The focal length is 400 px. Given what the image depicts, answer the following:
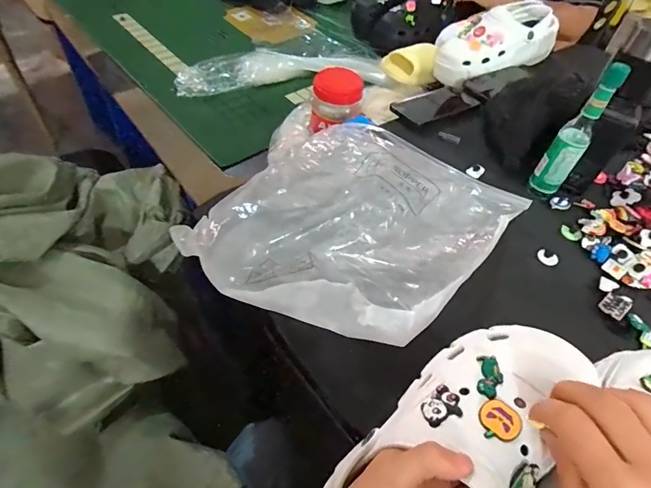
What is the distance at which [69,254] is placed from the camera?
67.3 centimetres

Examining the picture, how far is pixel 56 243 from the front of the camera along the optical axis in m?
0.674

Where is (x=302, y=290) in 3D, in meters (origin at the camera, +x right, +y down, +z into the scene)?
(-0.024, 0.049, 0.422)

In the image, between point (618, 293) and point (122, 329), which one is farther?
point (122, 329)

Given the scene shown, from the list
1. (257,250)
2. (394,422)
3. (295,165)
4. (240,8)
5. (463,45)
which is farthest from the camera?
(240,8)

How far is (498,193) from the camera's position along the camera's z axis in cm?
54.5

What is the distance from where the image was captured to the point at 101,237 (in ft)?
2.577

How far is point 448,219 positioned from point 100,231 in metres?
0.647

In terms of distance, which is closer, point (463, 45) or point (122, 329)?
point (122, 329)

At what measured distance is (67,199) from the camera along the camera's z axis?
0.728 metres

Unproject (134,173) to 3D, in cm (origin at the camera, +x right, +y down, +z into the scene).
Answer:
(-38.3, -14.1, 80.9)

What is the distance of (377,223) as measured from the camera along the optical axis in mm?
497

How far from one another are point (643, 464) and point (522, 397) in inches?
3.22

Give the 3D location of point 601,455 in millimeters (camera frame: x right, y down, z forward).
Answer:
(146, 113, 214)

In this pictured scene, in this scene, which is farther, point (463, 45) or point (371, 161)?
point (463, 45)

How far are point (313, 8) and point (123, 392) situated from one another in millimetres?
1065

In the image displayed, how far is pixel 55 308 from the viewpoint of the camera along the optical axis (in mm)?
669

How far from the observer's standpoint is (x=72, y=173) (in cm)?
72.9

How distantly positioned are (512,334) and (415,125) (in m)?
0.429

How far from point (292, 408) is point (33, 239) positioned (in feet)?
1.668

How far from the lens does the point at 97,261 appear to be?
2.287 feet

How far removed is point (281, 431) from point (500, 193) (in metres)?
0.486

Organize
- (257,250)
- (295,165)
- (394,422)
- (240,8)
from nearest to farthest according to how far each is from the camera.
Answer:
(394,422), (257,250), (295,165), (240,8)
